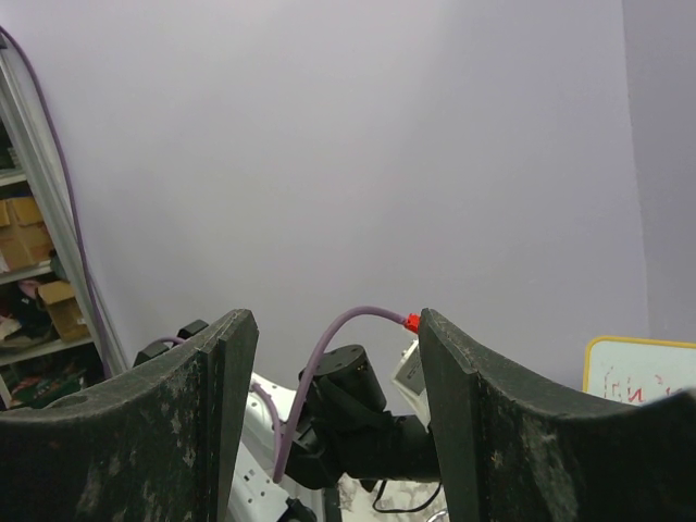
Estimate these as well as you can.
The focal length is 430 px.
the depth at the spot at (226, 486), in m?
I'd say 0.115 m.
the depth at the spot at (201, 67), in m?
I'd say 0.681 m.
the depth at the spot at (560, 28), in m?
I'd say 0.741 m.
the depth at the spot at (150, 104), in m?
I'd say 0.683 m.
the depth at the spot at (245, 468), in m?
I'd say 0.543 m.
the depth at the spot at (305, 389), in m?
I'd say 0.403 m.
